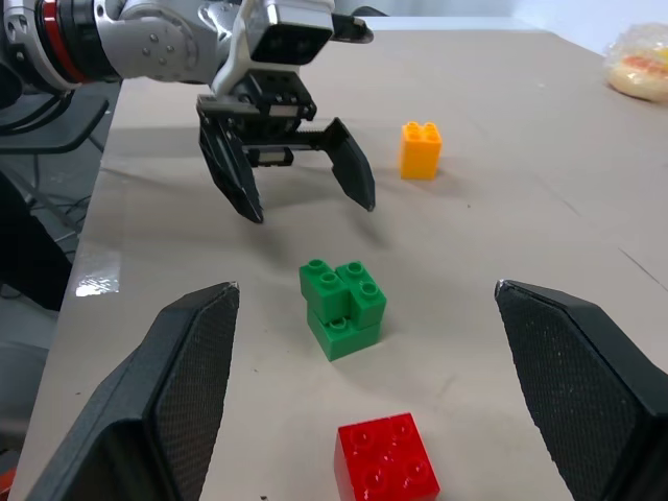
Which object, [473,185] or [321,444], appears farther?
[473,185]

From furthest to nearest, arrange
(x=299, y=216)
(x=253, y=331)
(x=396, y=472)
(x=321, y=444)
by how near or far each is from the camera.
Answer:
1. (x=299, y=216)
2. (x=253, y=331)
3. (x=321, y=444)
4. (x=396, y=472)

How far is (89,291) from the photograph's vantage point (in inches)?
10.00

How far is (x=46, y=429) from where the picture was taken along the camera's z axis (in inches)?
7.54

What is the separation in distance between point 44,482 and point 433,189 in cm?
34.0

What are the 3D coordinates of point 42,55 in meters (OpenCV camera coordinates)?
(-0.186, -0.125, 0.266)

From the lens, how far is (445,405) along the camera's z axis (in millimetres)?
205

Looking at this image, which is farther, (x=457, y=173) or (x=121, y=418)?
(x=457, y=173)

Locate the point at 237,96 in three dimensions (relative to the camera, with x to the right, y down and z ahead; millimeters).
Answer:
(-59, -99, 268)

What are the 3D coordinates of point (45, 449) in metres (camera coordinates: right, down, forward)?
(-0.128, 0.091, 0.185)

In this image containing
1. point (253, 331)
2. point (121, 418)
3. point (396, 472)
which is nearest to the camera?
point (121, 418)

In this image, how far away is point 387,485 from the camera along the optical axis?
0.461 feet

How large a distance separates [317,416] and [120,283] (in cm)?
15.2

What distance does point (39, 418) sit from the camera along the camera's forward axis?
196 millimetres

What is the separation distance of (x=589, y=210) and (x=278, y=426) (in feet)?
1.008

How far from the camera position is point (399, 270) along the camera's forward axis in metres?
0.276

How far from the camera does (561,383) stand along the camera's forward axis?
76mm

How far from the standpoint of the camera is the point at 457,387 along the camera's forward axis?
0.699 feet

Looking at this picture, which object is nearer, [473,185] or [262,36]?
[262,36]

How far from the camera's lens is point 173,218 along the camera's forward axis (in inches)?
12.17

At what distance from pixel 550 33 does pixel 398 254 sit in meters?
0.769

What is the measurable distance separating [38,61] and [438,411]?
0.324m

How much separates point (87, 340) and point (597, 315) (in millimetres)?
242
